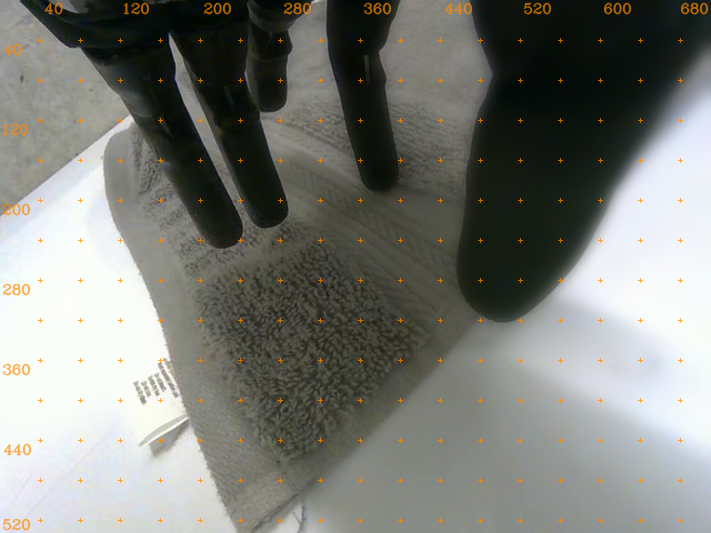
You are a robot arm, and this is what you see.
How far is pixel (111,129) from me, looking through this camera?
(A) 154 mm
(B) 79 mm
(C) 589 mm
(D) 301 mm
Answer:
(C) 589 mm
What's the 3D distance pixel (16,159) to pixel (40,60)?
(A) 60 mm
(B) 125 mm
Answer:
(B) 125 mm
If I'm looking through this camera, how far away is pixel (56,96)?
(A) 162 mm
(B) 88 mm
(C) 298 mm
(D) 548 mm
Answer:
(D) 548 mm
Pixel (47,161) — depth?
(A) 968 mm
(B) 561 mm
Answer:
(B) 561 mm
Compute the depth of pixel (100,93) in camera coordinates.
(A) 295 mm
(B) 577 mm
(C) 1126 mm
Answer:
(B) 577 mm
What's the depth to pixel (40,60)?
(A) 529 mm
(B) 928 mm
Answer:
(A) 529 mm
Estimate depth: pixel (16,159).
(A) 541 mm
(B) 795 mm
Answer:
(A) 541 mm
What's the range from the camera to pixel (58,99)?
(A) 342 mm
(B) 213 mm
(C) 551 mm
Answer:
(C) 551 mm
